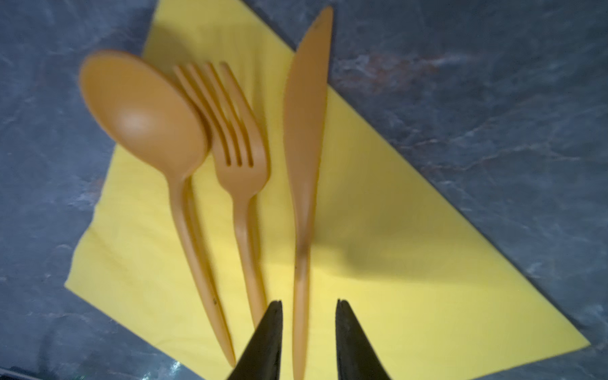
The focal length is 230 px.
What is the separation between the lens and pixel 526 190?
0.077 m

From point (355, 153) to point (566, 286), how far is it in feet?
0.326

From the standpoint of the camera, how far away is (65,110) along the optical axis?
0.102 meters

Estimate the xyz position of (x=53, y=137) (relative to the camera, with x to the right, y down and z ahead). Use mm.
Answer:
(-119, -23, 110)

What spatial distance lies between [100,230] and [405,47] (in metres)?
0.165

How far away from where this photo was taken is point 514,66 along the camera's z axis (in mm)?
64

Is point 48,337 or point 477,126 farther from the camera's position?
point 48,337

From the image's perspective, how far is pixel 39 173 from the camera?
122 mm

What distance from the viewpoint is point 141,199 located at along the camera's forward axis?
0.112m

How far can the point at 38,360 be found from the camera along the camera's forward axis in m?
0.239

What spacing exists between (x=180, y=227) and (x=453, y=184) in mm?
115

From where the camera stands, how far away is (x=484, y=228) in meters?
0.086

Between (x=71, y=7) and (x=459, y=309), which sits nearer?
(x=71, y=7)

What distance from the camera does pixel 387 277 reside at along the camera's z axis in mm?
104

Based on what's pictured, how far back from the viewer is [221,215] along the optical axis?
0.346 ft

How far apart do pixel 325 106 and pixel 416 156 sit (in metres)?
0.036

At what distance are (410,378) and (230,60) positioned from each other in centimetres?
17.5

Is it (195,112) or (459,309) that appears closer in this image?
(195,112)

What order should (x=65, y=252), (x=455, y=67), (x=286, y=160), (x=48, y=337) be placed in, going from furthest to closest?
(x=48, y=337), (x=65, y=252), (x=286, y=160), (x=455, y=67)

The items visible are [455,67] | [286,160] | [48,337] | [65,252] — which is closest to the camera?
[455,67]

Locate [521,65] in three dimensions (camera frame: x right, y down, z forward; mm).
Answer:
(63, -34, 63)

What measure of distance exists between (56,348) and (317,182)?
0.300m

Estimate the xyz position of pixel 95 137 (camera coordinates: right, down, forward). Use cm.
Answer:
(-9.6, -2.2, 10.5)
